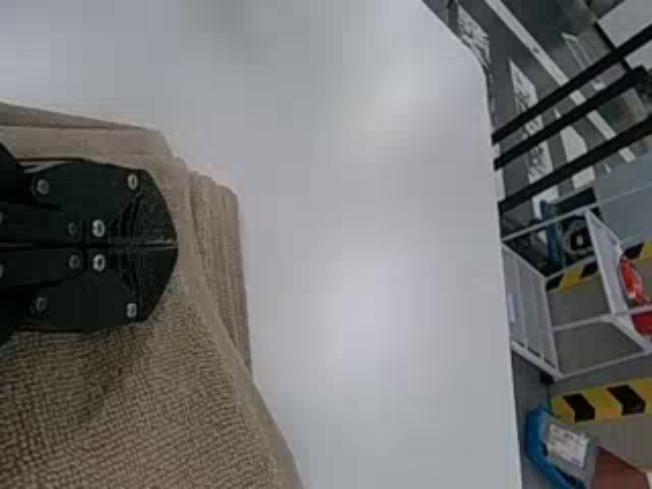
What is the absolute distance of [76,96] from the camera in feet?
0.760

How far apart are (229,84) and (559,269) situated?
7.928 feet

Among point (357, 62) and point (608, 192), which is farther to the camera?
point (608, 192)

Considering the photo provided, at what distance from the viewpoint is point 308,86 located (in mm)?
371

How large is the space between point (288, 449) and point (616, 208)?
244.4 cm

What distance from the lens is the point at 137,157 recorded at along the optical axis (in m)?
0.215

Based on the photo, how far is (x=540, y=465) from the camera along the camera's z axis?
168.8 centimetres

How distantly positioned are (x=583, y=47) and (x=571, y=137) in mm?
3839

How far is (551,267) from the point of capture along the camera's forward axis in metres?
2.383

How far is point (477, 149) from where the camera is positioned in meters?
0.540

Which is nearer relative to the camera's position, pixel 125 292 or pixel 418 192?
pixel 125 292

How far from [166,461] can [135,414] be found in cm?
2.2

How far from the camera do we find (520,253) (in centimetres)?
235.5

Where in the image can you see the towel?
(139, 406)

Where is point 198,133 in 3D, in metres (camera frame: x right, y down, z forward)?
(-0.079, -0.069, 0.273)

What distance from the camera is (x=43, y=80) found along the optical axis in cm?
22.4

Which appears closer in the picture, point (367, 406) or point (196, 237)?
point (196, 237)

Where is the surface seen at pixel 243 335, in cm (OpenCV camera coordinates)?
(-4.3, 4.7, 22.8)
